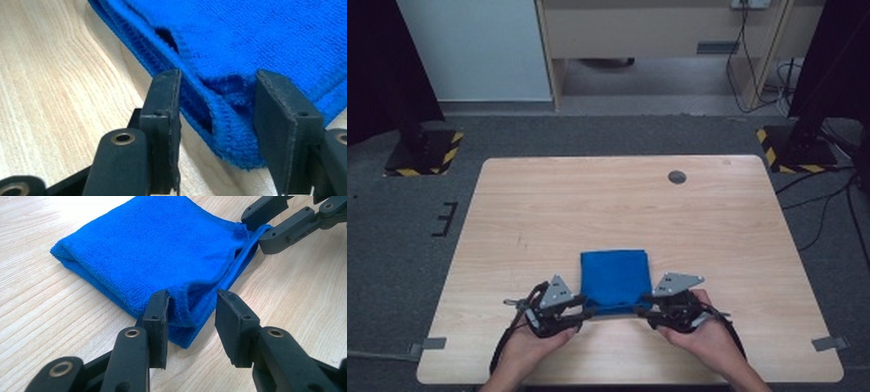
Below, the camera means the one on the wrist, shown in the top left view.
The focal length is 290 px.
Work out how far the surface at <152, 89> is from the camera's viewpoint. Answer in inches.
Depth: 3.3 inches.
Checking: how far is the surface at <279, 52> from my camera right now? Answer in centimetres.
13.5 centimetres, roughly.
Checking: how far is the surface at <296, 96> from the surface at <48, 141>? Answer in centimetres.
Straight line: 11.8 centimetres.
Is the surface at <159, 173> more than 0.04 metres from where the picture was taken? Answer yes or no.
Yes.
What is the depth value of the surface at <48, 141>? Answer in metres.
About 0.144 metres.
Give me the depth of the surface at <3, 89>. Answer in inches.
It's 6.4 inches away.
